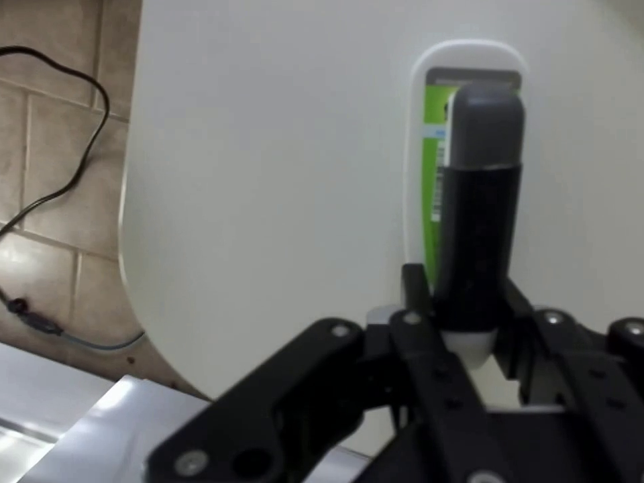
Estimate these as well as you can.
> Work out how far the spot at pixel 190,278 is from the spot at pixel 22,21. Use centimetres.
approximately 104.0 cm
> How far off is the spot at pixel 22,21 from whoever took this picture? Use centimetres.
approximately 101.3 cm
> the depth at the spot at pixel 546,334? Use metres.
approximately 0.114 m
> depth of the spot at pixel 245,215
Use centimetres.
approximately 21.6 cm
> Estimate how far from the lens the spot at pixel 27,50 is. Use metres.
approximately 1.022 m
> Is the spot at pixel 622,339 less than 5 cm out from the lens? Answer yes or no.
no
